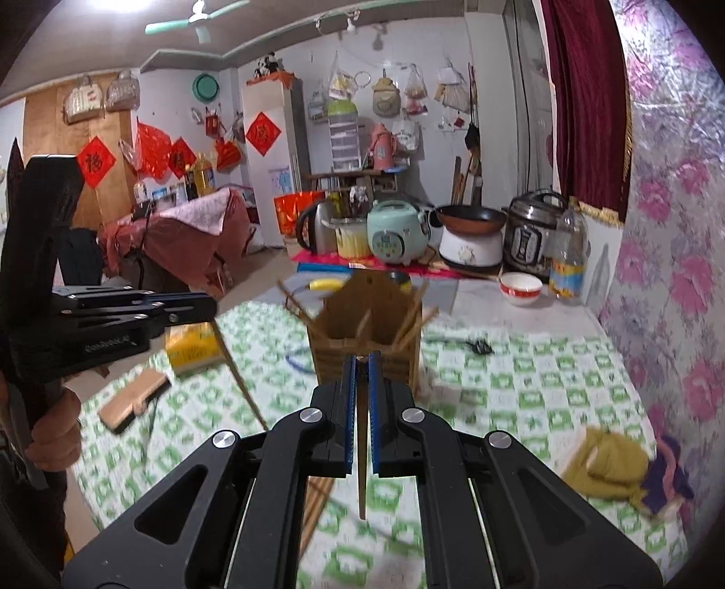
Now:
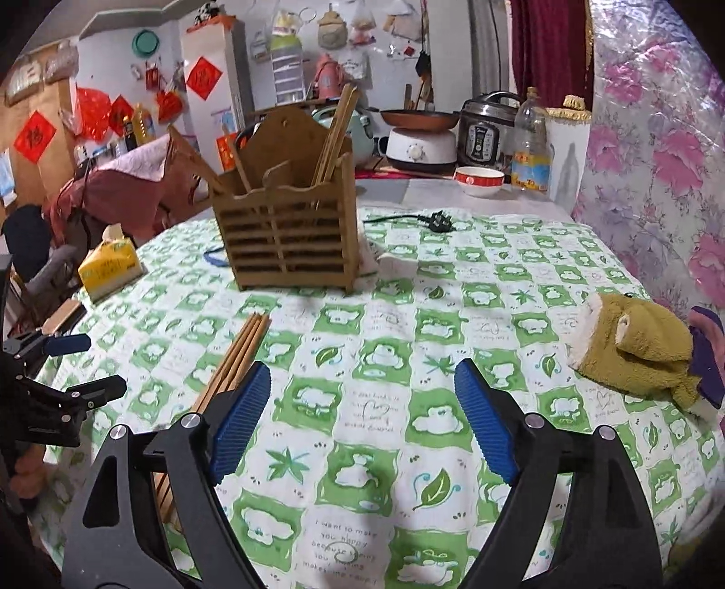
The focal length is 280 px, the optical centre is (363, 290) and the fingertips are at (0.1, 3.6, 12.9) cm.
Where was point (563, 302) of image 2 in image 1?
[563, 426]
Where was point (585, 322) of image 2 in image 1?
[573, 445]
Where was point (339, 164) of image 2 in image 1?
[414, 334]
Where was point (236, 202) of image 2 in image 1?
[332, 348]
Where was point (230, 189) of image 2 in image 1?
[324, 332]
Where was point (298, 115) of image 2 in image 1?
[382, 278]
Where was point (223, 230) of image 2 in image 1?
[315, 359]
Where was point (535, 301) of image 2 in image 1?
[541, 426]
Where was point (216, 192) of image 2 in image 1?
[314, 336]
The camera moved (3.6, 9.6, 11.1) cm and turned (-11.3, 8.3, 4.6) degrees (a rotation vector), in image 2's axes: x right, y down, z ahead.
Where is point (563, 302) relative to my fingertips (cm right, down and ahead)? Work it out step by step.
In image 1: (563, 426)
Lens distortion: too large to triangulate
Depth by eye ≈ 24.5 cm
Right of the camera ≈ 21.6 cm
Down from the camera ≈ 1.4 cm
Offset = (right, down, depth) - fingertips = (21.6, 1.4, 24.5) - (0.1, 3.6, 12.9) = (21.5, -2.2, 11.6) cm
Between the fingers? no
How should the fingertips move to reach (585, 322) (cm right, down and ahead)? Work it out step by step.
In image 1: (573, 445)
Lens distortion: too large to triangulate
Depth by eye ≈ 19.5 cm
Right of the camera ≈ 20.4 cm
Down from the camera ≈ 3.0 cm
Offset = (right, down, depth) - fingertips = (20.4, 3.0, 19.5) - (0.1, 3.6, 12.9) = (20.3, -0.6, 6.6) cm
Between the fingers? no
